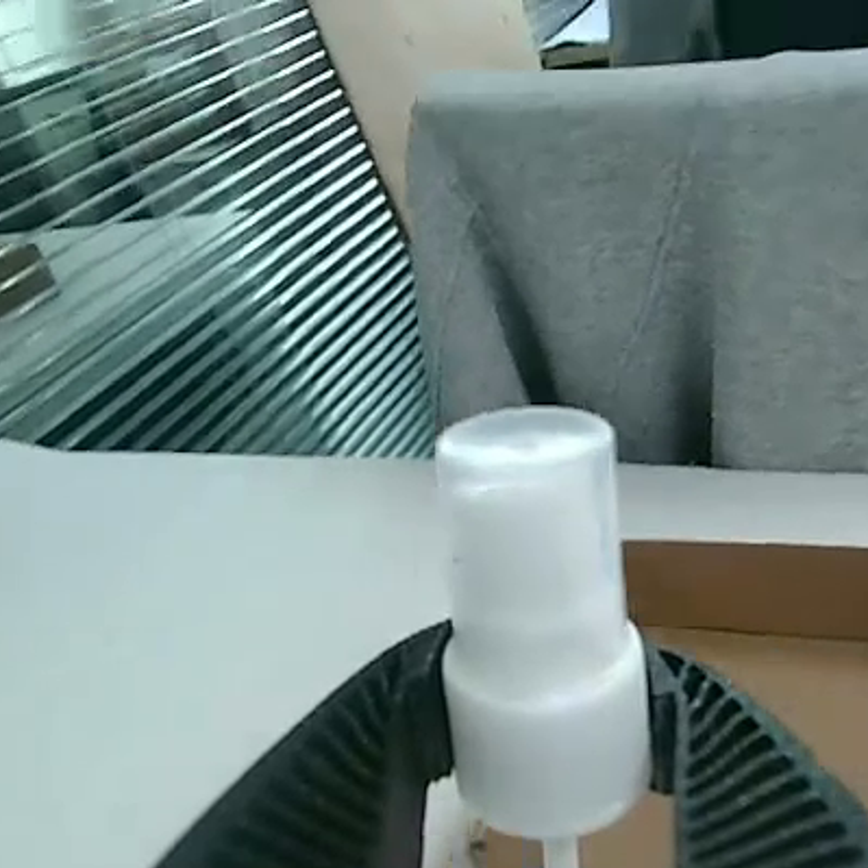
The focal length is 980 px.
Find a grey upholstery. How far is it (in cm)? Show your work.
Position in the image: (840, 262)
Edges: (829, 53), (829, 470)
Apparent span = 470 - 53 = 417 px
Physical span ~ 19.4 cm
Depth = focal length * physical span / apparent span = 980 * 19.4 / 417 = 45.6 cm
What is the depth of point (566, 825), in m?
0.12
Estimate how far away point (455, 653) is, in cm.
12.1
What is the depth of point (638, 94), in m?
0.45
